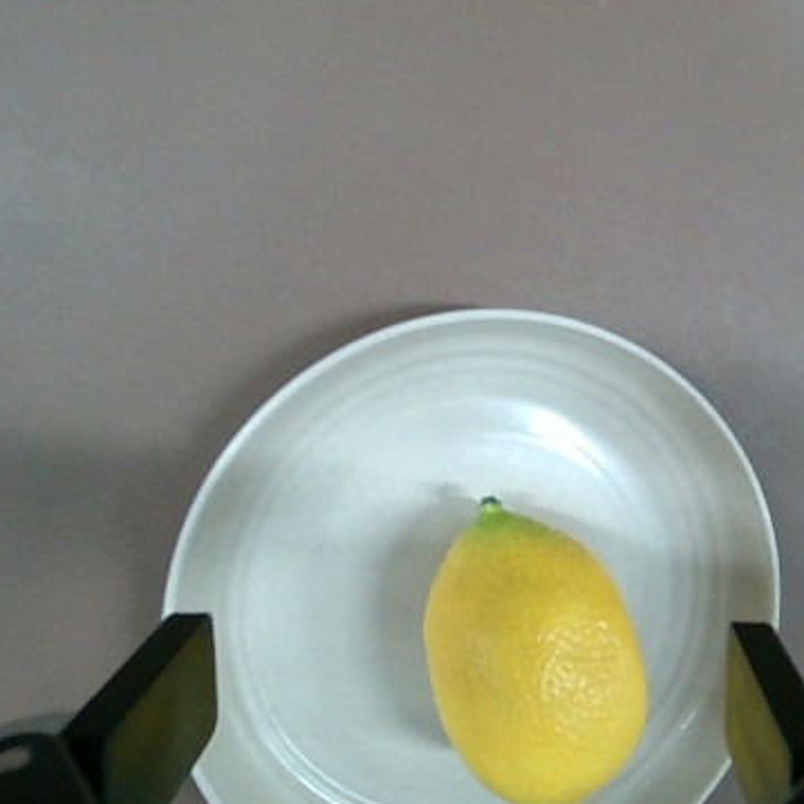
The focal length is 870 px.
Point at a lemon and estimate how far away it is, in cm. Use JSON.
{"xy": [531, 643], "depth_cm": 24.0}
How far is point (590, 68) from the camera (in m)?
0.299
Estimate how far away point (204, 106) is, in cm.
27.1
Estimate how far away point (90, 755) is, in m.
0.112
